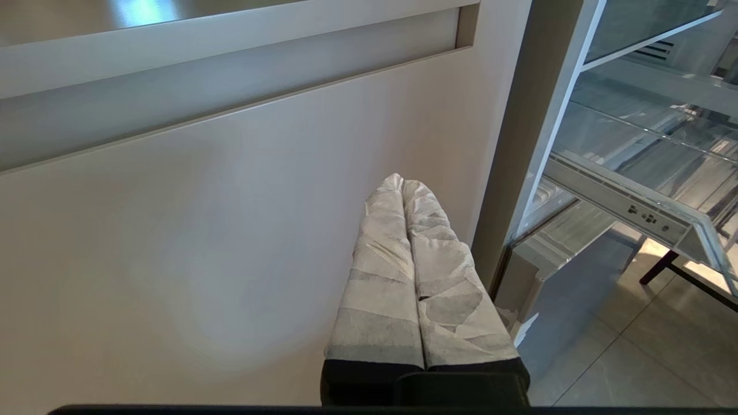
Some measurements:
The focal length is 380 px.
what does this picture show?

a gripper with pale, wrinkled wrapped fingers is in front of a big light-coloured panel, with an open compartment with clear shelves to the right.

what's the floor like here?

light tiles

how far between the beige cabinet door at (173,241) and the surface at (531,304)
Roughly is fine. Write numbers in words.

four hundred fifty-six millimetres

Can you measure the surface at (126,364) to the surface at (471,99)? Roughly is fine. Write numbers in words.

three hundred thirty-five millimetres

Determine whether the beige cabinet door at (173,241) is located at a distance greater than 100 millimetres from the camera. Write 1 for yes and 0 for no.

1

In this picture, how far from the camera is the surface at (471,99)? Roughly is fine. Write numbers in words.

three hundred twenty-seven millimetres

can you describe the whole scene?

a smooth pale panel with a long recessed strip near the top fills most of the left side. two wrinkled, off-white gripper fingers with a dark base point up from the bottom. on the right there's an open compartment with clear shelves, and a tiled floor shows below it.

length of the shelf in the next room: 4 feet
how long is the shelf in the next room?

4 feet

